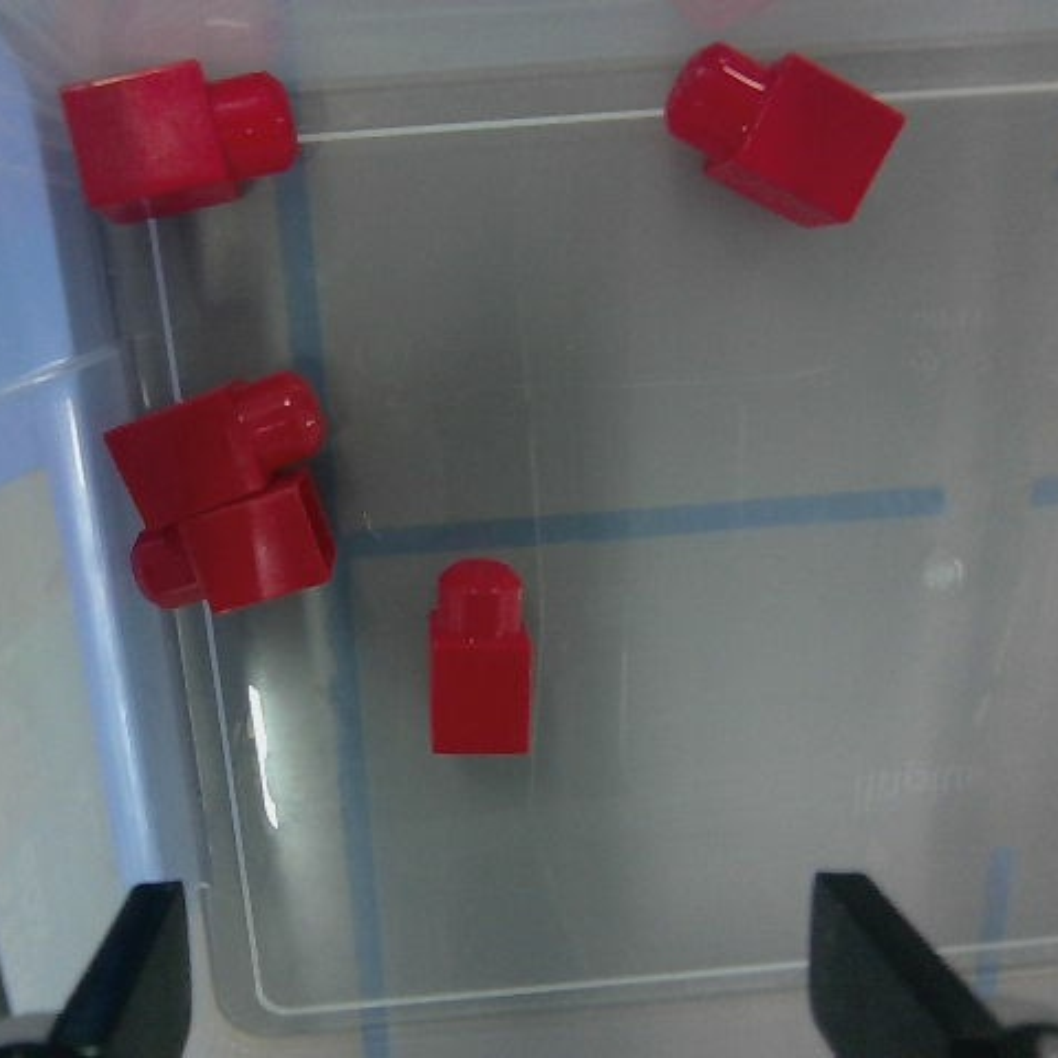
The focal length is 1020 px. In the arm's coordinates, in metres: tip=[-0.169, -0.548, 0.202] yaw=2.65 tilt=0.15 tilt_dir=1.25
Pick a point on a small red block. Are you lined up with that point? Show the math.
Small red block: at (479, 633)
Spot straight below the gripper: (436, 569)
Error right in the image ≈ 0.013 m
Error up in the image ≈ -0.017 m
Image right, in the arm's axes = (cos(yaw), sin(yaw)) = (cos(2.65), sin(2.65)) = (-0.882, 0.472)
Image up, in the arm's axes = (-sin(yaw), cos(yaw)) = (-0.472, -0.882)
Move = error right × image right + error up × image up = 0.013 × (-0.882, 0.472) + (-0.017) × (-0.472, -0.882) = (-0.003, 0.021) m
New position = tip + move = (-0.169, -0.548) + (-0.003, 0.021) = (-0.172, -0.527) m
Length of the move = √((-0.003)² + 0.021²) = 0.021 m
Lined up (within 0.02 m)? 0.021 ≥ 0.02, so no
